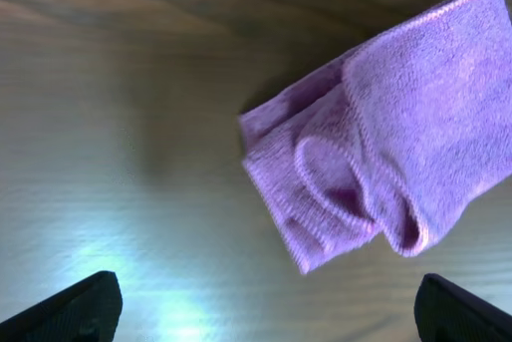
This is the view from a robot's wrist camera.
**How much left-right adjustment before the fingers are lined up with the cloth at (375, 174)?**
Right by 5.5 cm

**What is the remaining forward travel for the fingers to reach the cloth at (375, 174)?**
Approx. 7.3 cm

